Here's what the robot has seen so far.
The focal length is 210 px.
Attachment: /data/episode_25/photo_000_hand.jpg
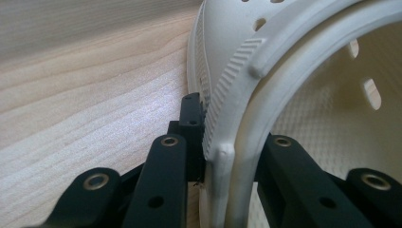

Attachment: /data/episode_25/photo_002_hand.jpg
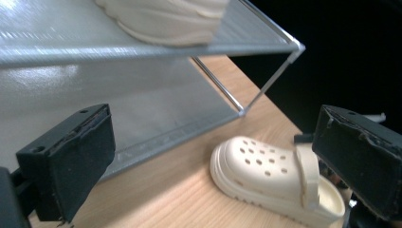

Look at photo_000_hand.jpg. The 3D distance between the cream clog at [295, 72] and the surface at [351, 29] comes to 23 millimeters.
